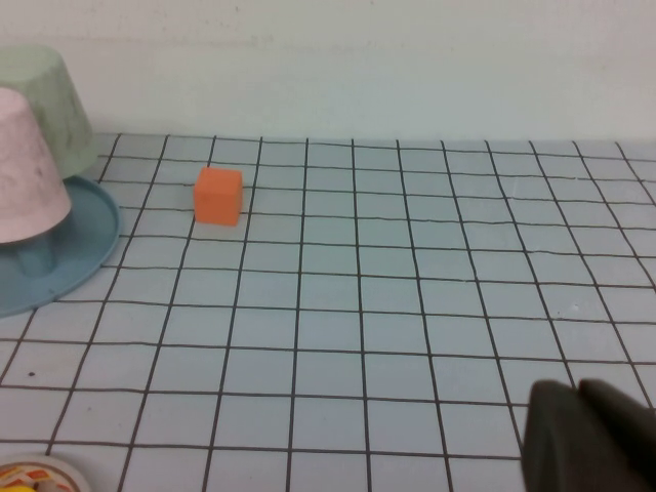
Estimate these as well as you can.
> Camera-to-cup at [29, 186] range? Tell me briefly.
Around 411 mm.
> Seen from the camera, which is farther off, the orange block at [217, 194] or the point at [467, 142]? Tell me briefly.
The point at [467, 142], it's more distant.
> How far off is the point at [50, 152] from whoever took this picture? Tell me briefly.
470 mm from the camera.
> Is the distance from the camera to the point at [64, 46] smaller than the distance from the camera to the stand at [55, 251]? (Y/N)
N
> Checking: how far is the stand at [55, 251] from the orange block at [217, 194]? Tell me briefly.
approx 139 mm
